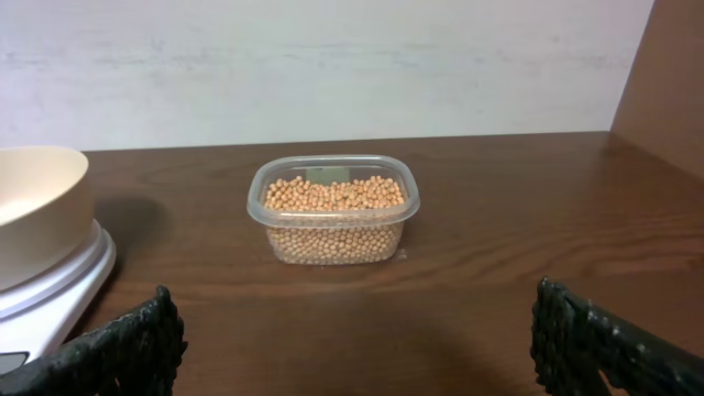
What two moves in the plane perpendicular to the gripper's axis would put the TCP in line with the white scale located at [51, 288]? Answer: 23.8 centimeters left / 11.3 centimeters down.
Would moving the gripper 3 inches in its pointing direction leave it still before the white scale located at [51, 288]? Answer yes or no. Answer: yes
